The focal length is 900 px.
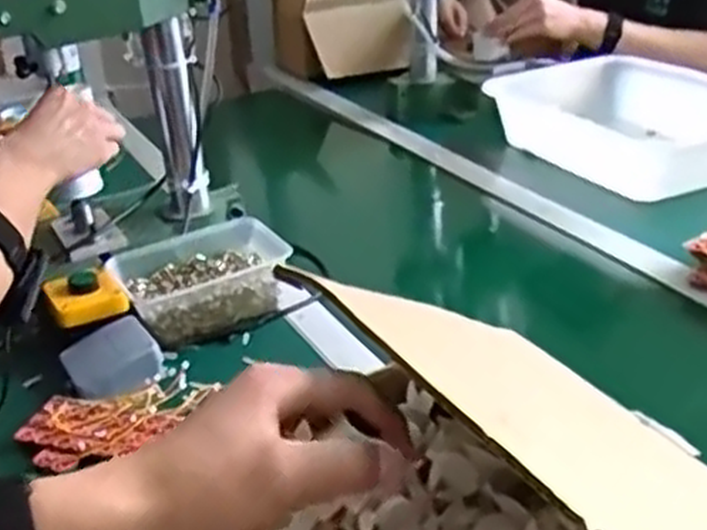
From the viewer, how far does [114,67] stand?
5.592 ft

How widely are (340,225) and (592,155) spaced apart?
827 mm

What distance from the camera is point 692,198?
120.9cm

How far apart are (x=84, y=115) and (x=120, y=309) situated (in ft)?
0.627

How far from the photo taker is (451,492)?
1.736ft

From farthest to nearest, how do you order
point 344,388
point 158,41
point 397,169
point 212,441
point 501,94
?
point 397,169 → point 501,94 → point 158,41 → point 344,388 → point 212,441

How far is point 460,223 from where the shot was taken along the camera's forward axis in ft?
5.386

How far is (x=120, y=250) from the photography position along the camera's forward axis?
3.108 feet

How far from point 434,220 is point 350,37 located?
440mm

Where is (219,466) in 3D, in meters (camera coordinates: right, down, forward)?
(-0.057, 0.085, 0.378)

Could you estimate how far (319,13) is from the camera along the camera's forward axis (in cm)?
172.9

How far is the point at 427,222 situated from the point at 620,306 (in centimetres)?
65.0

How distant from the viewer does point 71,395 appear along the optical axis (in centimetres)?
80.9

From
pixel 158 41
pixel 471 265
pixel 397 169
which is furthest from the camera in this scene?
pixel 397 169

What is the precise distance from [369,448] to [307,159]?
160.0 centimetres

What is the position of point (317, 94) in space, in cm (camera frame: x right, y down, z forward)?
(-6.7, -31.8, 167.5)

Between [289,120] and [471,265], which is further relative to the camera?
[289,120]

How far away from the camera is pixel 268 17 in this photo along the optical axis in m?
1.856

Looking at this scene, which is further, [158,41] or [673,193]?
[673,193]

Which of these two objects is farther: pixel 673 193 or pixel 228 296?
pixel 673 193

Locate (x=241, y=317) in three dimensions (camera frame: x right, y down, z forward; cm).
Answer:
(-11.4, 5.3, 90.6)

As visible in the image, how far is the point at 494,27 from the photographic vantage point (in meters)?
1.485

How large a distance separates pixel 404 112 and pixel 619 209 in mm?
397
